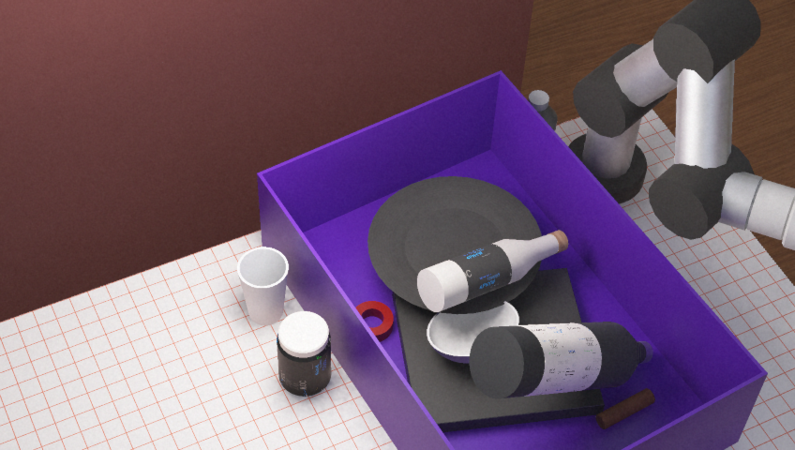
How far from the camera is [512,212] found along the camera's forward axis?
205.4 centimetres

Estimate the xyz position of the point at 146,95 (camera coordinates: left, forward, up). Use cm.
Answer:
(40.4, 230.1, 20.9)

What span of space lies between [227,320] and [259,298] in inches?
3.58

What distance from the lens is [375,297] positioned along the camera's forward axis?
2031 mm

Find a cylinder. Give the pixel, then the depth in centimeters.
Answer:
(625, 409), 190.6 centimeters

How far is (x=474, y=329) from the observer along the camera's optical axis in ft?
6.46

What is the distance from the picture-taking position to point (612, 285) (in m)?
2.04

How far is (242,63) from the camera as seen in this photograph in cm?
234.7

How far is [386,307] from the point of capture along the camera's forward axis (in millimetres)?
1999

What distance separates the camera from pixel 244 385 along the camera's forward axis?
1.94 meters

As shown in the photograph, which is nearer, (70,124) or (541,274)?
(541,274)

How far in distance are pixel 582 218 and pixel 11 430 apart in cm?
83.5

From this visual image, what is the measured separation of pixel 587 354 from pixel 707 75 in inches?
15.25

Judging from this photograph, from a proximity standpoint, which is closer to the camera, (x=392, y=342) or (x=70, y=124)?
(x=392, y=342)

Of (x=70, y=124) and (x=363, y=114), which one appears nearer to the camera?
(x=70, y=124)

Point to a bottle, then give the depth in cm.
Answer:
(554, 358), 175.6 cm

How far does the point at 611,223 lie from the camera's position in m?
1.96

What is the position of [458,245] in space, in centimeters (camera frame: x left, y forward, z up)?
(-8.7, 202.4, -2.9)

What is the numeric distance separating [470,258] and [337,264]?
0.797 ft
